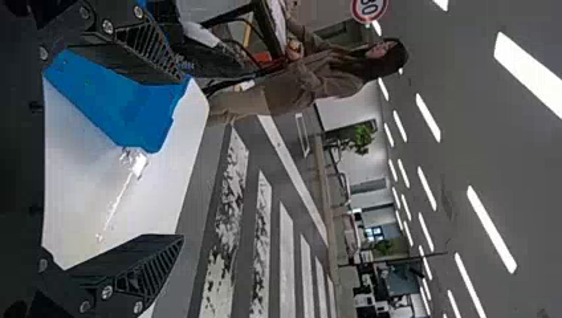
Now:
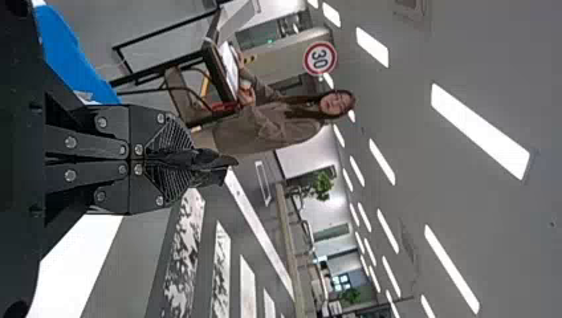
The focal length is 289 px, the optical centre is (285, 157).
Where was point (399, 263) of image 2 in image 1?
[436, 219]
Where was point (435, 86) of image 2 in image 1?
[501, 36]
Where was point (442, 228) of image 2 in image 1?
[486, 189]
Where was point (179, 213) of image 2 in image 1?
[226, 162]
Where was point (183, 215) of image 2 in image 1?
[230, 163]
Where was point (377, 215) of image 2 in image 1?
[417, 171]
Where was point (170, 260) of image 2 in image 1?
[219, 203]
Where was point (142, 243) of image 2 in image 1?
[196, 186]
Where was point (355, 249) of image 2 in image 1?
[391, 204]
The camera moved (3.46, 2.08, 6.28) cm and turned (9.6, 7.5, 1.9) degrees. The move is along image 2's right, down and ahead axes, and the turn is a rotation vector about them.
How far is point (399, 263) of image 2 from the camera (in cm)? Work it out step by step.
Match in image 1: (436, 219)
Lens distortion: small
Corrected for the turn = (436, 219) rotated by (-9.6, -7.5, -1.9) degrees = (399, 262)
Disparity in y = 262 − 263 = -1 px, too small to triangulate
Estimated depth ≈ 723.0 cm
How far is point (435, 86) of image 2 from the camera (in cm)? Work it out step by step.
Match in image 1: (501, 36)
Lens distortion: small
Corrected for the turn = (501, 36) rotated by (-9.6, -7.5, -1.9) degrees = (435, 91)
Disparity in y = 91 − 86 = 5 px, too small to triangulate
Estimated depth ≈ 312.4 cm
